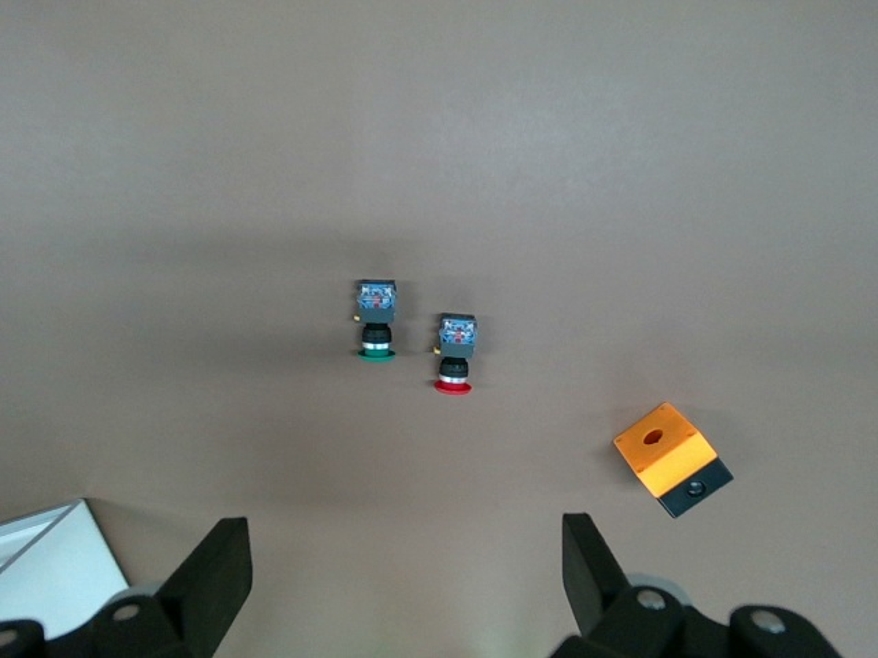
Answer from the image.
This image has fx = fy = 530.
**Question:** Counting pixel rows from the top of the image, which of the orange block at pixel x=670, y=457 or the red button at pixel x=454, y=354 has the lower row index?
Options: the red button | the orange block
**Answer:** the red button

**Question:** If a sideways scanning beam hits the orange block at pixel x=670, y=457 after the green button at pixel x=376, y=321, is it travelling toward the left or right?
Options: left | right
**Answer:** right

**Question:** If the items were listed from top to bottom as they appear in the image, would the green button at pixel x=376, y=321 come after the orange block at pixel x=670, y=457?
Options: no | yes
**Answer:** no

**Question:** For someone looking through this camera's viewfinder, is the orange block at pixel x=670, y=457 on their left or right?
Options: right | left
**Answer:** right

